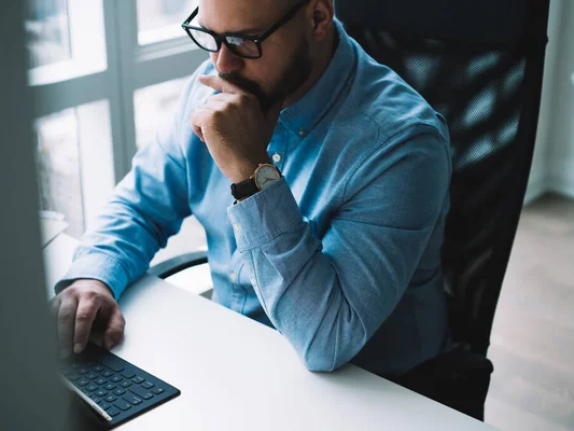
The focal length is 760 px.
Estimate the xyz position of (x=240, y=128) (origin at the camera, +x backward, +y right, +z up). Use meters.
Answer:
(-1.21, -0.07, 0.14)

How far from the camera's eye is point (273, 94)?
129 centimetres

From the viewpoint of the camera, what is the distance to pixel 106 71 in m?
2.00

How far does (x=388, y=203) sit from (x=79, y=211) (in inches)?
50.0

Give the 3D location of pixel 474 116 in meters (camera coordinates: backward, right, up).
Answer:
(-1.35, 0.33, 0.18)

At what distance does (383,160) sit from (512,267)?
200cm

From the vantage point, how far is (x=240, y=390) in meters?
1.03

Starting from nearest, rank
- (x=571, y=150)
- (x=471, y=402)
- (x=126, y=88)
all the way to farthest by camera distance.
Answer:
(x=471, y=402) → (x=126, y=88) → (x=571, y=150)

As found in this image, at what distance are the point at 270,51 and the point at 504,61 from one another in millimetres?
402

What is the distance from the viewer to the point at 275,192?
1103 millimetres

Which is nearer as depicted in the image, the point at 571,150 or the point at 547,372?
the point at 547,372

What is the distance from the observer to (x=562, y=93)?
11.7ft

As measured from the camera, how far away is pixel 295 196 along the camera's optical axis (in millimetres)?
1292

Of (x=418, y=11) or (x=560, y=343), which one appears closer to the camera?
(x=418, y=11)

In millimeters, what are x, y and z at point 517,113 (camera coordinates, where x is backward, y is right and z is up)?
(-1300, 394, 174)

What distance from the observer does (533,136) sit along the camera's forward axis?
1.29 m

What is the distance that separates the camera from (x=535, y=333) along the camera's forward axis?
2626mm

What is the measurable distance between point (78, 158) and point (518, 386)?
150cm

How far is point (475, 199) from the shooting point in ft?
4.40

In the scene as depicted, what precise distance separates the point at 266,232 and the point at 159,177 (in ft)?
1.44

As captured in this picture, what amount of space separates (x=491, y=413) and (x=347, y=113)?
4.33 feet

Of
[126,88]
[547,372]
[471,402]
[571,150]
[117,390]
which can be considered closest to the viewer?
[117,390]

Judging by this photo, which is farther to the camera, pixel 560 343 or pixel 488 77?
pixel 560 343
